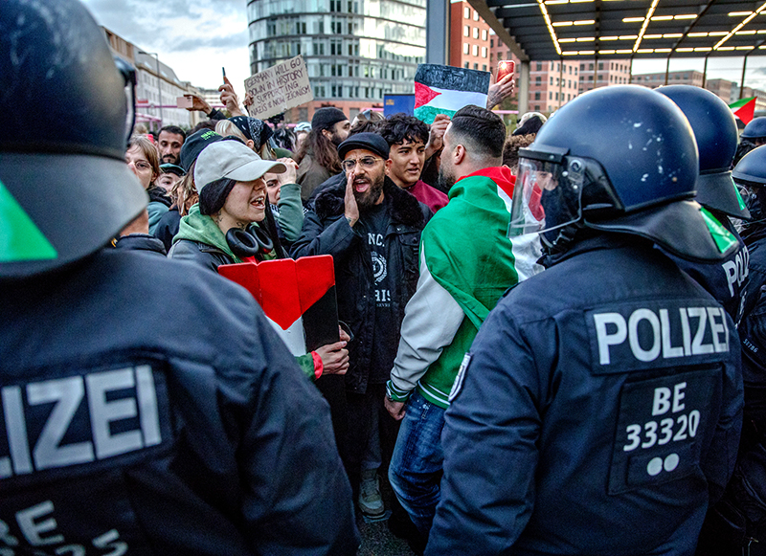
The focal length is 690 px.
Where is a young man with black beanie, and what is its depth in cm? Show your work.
Pixel: (366, 297)
Edges: (366, 133), (369, 515)
Apparent size = sqrt((369 - 366)^2 + (515 - 133)^2) = 382 px
Real size ≈ 141.5 cm
Depth = focal length * real size / apparent size = 690 * 141.5 / 382 = 255.6 cm
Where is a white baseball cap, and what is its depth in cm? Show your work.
Pixel: (232, 164)
Edges: (194, 166), (286, 166)
Apparent size = 286 - 194 = 92 px
Real size ≈ 27.7 cm
Depth = focal length * real size / apparent size = 690 * 27.7 / 92 = 207.8 cm
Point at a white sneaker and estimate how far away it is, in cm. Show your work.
Pixel: (371, 495)
Edges: (368, 469), (372, 517)
Apparent size = sqrt((372 - 368)^2 + (517 - 469)^2) = 48 px
Real size ≈ 17.8 cm
Depth = focal length * real size / apparent size = 690 * 17.8 / 48 = 255.9 cm
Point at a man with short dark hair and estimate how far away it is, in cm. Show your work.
Pixel: (454, 301)
Edges: (416, 543), (492, 114)
Apparent size = sqrt((492 - 416)^2 + (543 - 114)^2) = 436 px
Real size ≈ 126.9 cm
Depth = focal length * real size / apparent size = 690 * 126.9 / 436 = 200.8 cm
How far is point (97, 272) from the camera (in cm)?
101.6
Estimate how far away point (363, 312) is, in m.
2.487
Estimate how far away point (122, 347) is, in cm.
100.3
